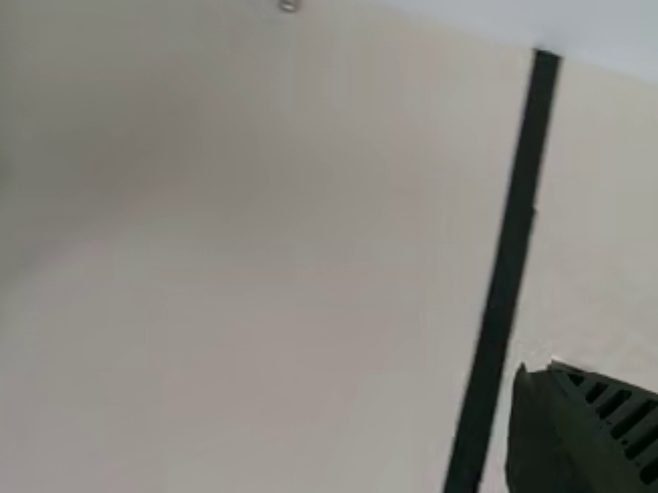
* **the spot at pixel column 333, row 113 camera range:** 492 mm
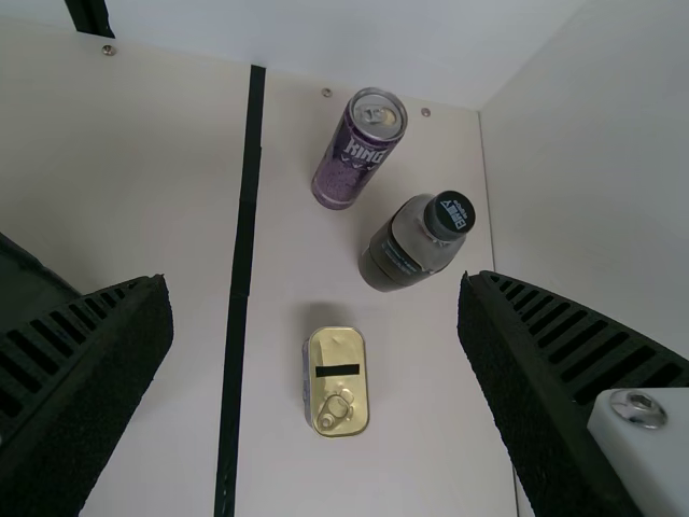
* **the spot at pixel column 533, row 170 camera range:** 493 mm
